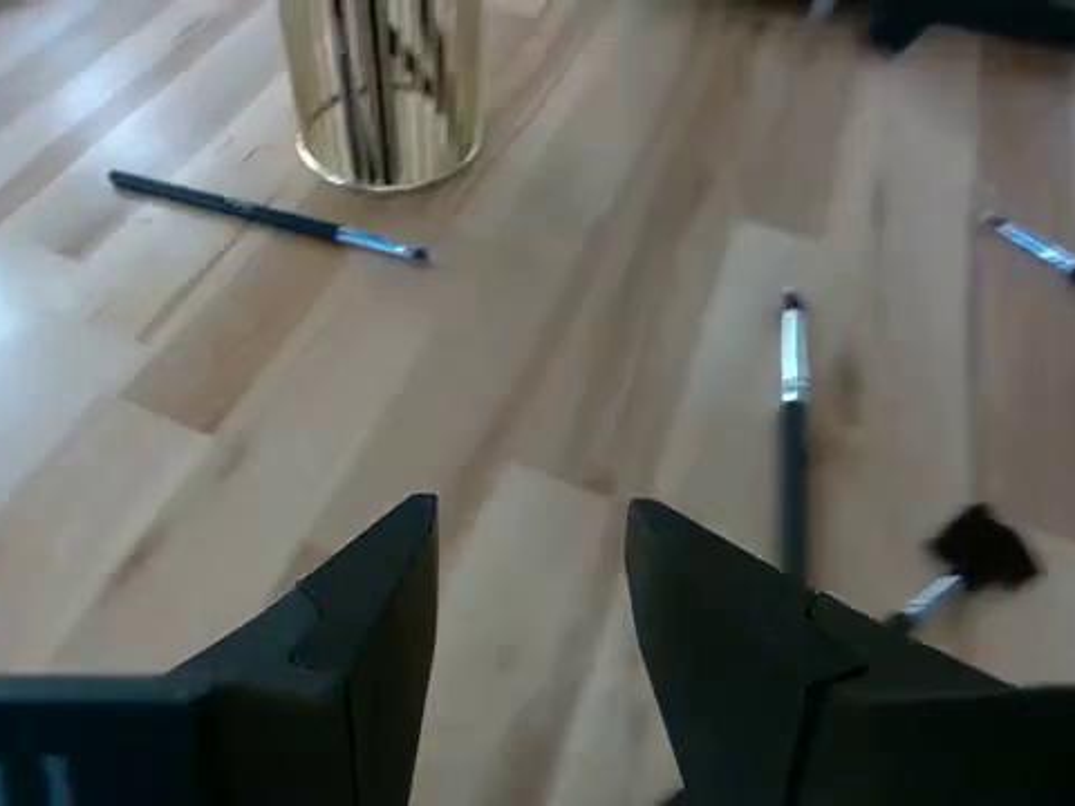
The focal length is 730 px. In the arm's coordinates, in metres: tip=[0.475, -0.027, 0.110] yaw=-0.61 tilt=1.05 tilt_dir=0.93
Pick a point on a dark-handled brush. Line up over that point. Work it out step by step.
Dark-handled brush: pixel (984, 556)
Where the gripper would land: (496, 728)
Offset right in the picture ≈ 0.143 m
Offset up in the picture ≈ 0.046 m
Picture right, in the arm's axes = (cos(yaw), sin(yaw)) = (cos(-0.61), sin(-0.61)) = (0.820, -0.573)
Picture up, in the arm's axes = (-sin(yaw), cos(yaw)) = (0.573, 0.820)
Move = offset right × picture right + offset up × picture up = 0.143 × (0.820, -0.573) + 0.046 × (0.573, 0.820) = (0.144, -0.044) m
Goal = tip + move = (0.475, -0.027) + (0.144, -0.044) = (0.619, -0.071) m
Distance to move = √(0.144² + (-0.044)²) = 0.151 m
Lined up before the move (within 0.02 m)? 0.151 ≥ 0.02, so no
